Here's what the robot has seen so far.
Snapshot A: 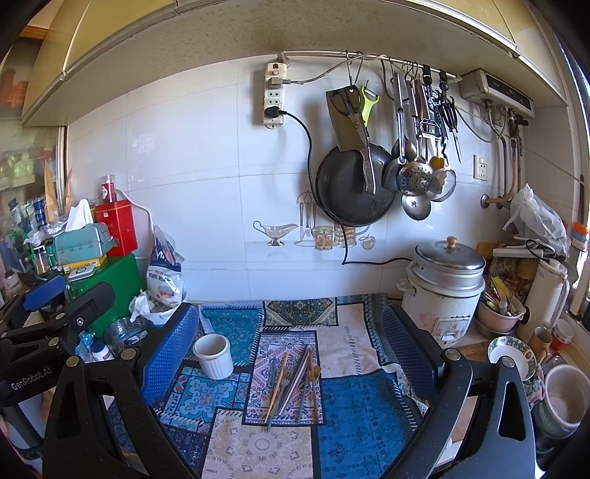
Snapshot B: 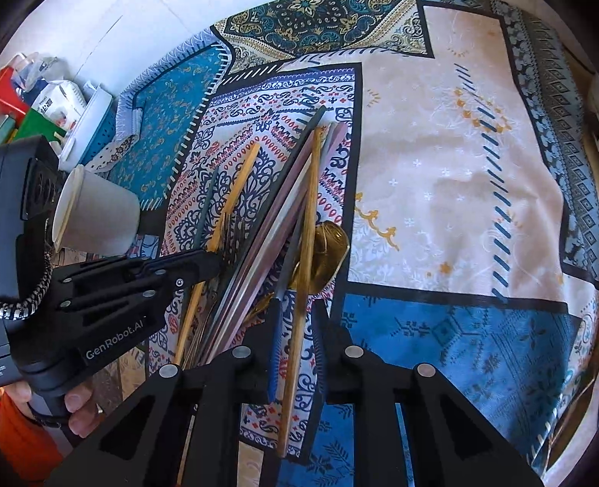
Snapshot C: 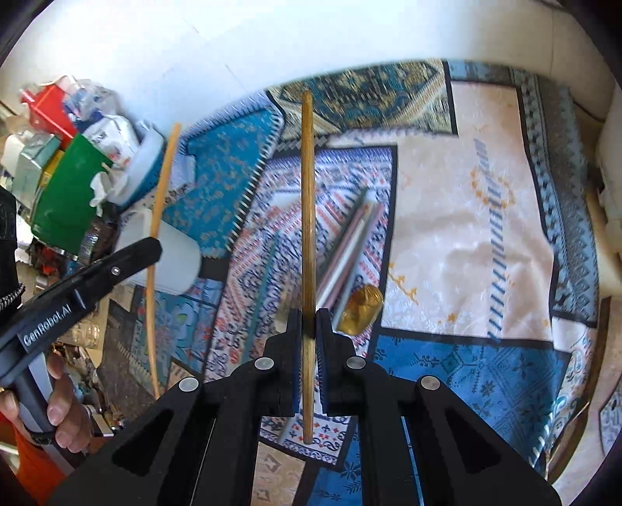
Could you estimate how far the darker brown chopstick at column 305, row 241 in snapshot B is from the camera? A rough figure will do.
Depth: 13 cm.
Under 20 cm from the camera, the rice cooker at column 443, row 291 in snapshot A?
no
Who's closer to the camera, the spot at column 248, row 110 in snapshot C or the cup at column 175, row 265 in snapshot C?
The cup at column 175, row 265 in snapshot C is closer.
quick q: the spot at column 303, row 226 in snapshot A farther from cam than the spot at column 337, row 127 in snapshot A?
yes
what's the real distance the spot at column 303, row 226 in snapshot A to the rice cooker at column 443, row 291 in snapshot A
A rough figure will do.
Just about 43 cm.
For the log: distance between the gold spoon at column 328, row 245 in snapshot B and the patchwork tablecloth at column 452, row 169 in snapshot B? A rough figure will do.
They're about 10 cm apart.
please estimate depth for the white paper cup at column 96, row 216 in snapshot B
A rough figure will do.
About 17 cm from the camera.
